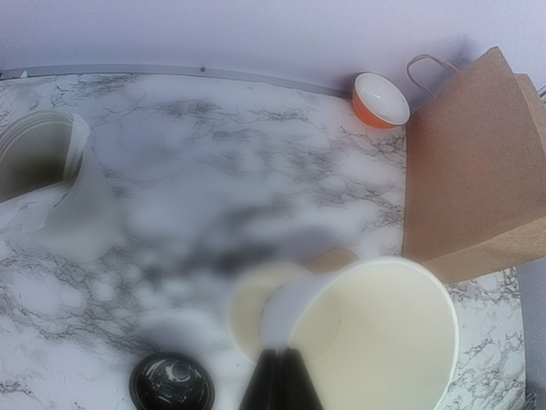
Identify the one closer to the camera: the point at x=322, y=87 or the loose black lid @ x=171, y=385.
loose black lid @ x=171, y=385

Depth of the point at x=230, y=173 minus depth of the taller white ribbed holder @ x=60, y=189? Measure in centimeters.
21.5

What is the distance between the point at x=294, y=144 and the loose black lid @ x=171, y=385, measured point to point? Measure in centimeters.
36.7

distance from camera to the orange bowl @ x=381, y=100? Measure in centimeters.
49.6

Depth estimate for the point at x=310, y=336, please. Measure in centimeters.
18.4

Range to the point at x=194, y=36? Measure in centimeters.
39.0

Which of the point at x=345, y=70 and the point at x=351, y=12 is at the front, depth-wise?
point at x=351, y=12

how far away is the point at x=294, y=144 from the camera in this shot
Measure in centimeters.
43.5

